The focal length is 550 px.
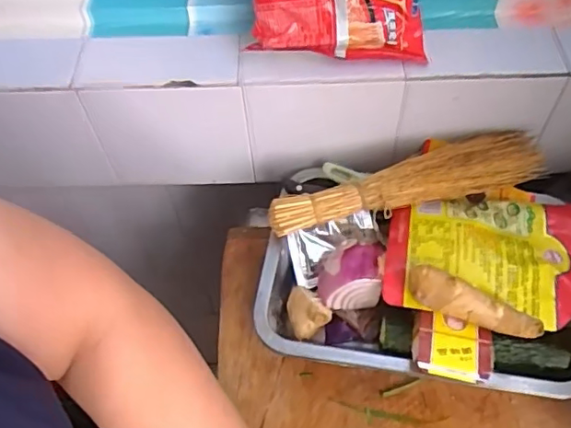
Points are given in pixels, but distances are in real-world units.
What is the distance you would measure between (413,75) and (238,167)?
21.0 centimetres

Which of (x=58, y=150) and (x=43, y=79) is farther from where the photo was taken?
(x=58, y=150)

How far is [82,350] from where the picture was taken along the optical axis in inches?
13.03

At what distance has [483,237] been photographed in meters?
0.502

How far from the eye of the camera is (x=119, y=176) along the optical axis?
23.71 inches

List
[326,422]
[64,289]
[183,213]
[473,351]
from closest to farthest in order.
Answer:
[64,289] → [473,351] → [326,422] → [183,213]

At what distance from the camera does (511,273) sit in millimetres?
480

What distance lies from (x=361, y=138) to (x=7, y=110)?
1.112 ft

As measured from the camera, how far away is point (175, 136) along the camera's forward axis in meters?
0.556

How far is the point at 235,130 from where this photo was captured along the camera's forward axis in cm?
54.9

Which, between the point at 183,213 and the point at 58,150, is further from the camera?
the point at 183,213

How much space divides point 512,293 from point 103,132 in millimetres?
410

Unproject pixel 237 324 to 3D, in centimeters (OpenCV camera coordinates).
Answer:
(-4.6, 10.6, 54.3)

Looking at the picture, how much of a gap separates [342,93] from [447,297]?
0.672 feet

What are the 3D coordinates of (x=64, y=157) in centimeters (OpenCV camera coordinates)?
(-22.7, -5.8, 57.8)

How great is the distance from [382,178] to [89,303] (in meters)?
0.290

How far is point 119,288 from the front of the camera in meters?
0.354

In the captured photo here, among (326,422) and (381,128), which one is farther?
(381,128)

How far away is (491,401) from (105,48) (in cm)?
47.9

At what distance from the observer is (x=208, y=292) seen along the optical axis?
2.796ft

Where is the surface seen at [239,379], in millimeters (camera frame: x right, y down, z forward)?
(-41, 151, 517)

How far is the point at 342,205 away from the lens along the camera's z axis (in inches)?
20.45

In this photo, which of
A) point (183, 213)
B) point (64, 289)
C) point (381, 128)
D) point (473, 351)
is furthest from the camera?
point (183, 213)
